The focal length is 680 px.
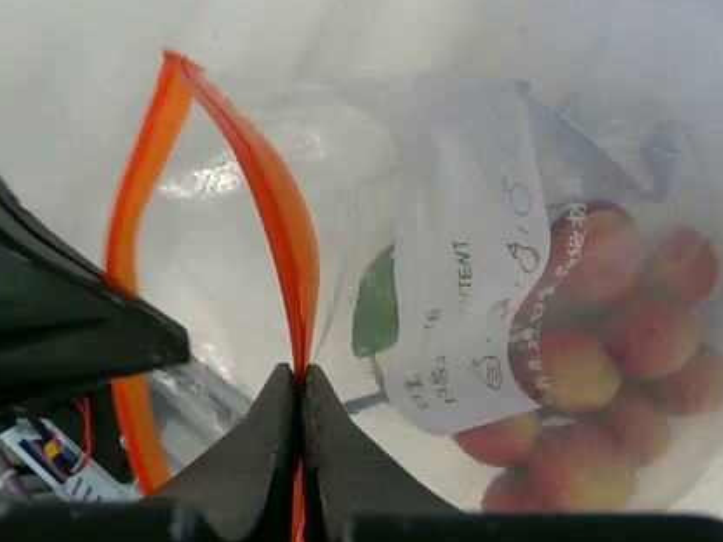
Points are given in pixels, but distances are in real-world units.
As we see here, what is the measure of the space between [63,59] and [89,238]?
146mm

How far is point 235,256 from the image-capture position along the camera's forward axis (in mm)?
458

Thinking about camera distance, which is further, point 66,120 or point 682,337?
point 66,120

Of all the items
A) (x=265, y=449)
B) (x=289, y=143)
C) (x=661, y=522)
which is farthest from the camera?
(x=289, y=143)

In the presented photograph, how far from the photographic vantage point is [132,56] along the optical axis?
1.638 feet

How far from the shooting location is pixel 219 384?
17.72 inches

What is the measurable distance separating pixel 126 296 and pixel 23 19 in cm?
41.1

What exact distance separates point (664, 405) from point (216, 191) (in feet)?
1.002

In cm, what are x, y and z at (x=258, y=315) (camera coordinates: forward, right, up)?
(44.7, -7.1, -2.7)

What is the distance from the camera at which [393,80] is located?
0.432 metres

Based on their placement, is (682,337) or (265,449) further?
(682,337)

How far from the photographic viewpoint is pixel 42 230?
9.43 inches

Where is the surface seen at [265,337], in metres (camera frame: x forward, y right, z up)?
(0.443, -0.065, -0.042)

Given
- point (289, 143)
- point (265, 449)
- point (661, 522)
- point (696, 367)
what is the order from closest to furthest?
point (661, 522) → point (265, 449) → point (696, 367) → point (289, 143)

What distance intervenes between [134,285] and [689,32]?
1.023ft

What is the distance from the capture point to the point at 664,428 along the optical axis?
0.353 meters

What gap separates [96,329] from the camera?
23.7 cm

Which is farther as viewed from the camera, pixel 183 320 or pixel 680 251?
pixel 183 320

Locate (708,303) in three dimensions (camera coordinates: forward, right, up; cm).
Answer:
(35.7, 17.4, -1.6)

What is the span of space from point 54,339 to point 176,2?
0.339 metres

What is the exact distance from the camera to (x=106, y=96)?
0.506 m

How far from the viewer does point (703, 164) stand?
1.202 ft

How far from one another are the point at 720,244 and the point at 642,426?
100mm
